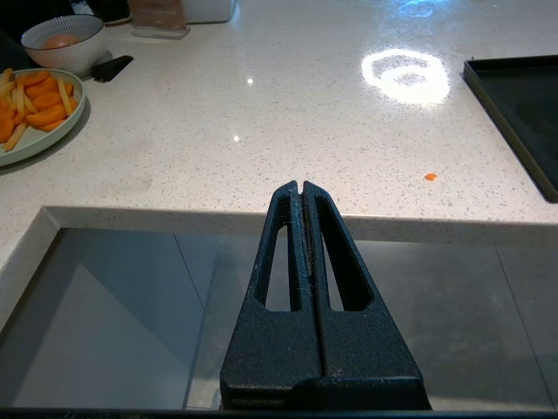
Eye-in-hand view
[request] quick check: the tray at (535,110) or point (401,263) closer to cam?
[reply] The tray at (535,110).
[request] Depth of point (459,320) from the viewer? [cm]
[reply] Approximately 108.9 centimeters.
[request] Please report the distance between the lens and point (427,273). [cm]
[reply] Approximately 118.6 centimeters.
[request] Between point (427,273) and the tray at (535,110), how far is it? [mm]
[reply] Approximately 809 millimeters.
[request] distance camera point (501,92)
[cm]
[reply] Approximately 48.1 centimeters.
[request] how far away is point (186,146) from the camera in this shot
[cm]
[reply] Approximately 42.6 centimeters.
